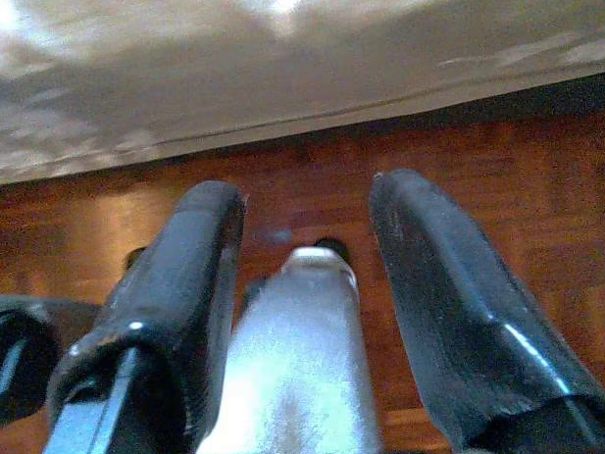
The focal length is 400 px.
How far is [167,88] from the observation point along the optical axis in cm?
35.8

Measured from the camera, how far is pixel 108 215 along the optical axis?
2.221 ft

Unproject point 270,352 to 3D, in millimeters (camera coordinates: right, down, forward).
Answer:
(-13, 52, 163)

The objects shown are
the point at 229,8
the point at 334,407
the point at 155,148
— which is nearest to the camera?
the point at 334,407

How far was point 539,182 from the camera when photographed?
26.65 inches

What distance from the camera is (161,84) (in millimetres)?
349

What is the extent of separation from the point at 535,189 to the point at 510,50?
1.221 feet

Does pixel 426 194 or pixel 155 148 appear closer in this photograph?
pixel 426 194

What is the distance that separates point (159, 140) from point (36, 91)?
0.160 metres

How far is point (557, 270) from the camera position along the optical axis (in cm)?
69.6

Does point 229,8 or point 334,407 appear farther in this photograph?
point 229,8

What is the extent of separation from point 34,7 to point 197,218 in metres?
0.281

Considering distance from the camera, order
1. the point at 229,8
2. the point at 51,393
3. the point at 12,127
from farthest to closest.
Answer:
the point at 12,127 → the point at 229,8 → the point at 51,393

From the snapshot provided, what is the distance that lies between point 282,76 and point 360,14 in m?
0.097

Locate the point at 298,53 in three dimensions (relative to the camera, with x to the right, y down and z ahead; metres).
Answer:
(-0.003, -0.145, 0.326)

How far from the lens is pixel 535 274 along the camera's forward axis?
0.701m

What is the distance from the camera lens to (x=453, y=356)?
0.207 feet

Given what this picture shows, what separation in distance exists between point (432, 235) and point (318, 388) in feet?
0.328

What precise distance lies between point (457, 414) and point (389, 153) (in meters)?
0.637

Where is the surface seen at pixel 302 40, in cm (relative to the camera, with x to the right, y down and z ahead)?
(0.0, -14.9, 31.2)

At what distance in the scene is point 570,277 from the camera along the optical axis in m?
0.697

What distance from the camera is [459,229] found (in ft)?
0.215

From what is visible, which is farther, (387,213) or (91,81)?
(91,81)
